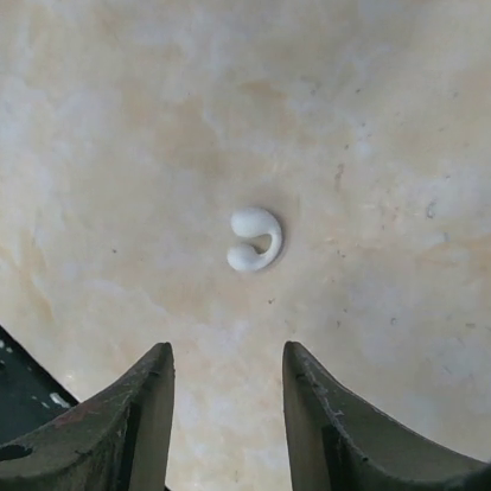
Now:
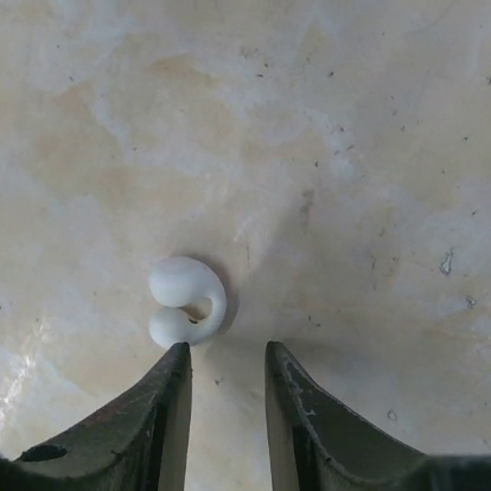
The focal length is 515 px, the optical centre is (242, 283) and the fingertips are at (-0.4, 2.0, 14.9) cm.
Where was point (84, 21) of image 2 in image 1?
[201, 59]
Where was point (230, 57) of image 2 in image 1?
[294, 81]
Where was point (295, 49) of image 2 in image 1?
[336, 76]
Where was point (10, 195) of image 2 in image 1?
[135, 170]
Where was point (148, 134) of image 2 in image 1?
[237, 129]
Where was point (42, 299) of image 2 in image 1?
[147, 244]
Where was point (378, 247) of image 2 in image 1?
[386, 200]
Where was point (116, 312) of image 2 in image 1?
[201, 251]
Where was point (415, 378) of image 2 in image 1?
[410, 294]
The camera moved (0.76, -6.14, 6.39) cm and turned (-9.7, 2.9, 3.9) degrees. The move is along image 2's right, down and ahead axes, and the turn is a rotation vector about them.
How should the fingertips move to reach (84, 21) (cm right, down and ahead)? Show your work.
Same point in image 1: (201, 59)
Lens distortion: small
Without the rotation = (201, 59) rotated by (9.7, -2.9, -3.9) degrees = (149, -51)
Disparity in y = -51 − 21 = -72 px
Pixels from centre = -51 − 283 = -334 px
Depth = (focal length × move down − pixels from centre × move ahead) / disparity = (515 × (-6.14) − (-334) × 6.39) / (-72) = (-3162.1 − (-2134.26)) / (-72) = -1027.84 / (-72) = 14.3 cm
Right of the camera = (x − centre x) × depth / focal length = (84 − 242) × 14.3 / 515 = -4.4 cm
Down from the camera = (y − centre y) × depth / focal length = (21 − 283) × 14.3 / 515 = -7.3 cm
Offset = (right, down, depth) − fingertips = (-4.4, -7.3, 14.3) − (-0.4, 2.0, 14.9) = (-4.0, -9.3, -0.6) cm
Between the fingers? no
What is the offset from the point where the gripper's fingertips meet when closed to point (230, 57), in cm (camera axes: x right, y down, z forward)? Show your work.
Same point in image 1: (294, 81)
Lens distortion: small
Without the rotation = (294, 81) rotated by (9.7, -2.9, -3.9) degrees = (253, -29)
Disparity in y = -29 − 57 = -86 px
Pixels from centre = -29 − 283 = -312 px
Depth = (focal length × move down − pixels from centre × move ahead) / disparity = (515 × (-6.14) − (-312) × 6.39) / (-86) = (-3162.1 − (-1993.68)) / (-86) = -1168.42 / (-86) = 13.6 cm
Right of the camera = (x − centre x) × depth / focal length = (230 − 242) × 13.6 / 515 = -0.3 cm
Down from the camera = (y − centre y) × depth / focal length = (57 − 283) × 13.6 / 515 = -6.0 cm
Offset = (right, down, depth) − fingertips = (-0.3, -6.0, 13.6) − (-0.4, 2.0, 14.9) = (0.1, -8.0, -1.3) cm
Between the fingers? no
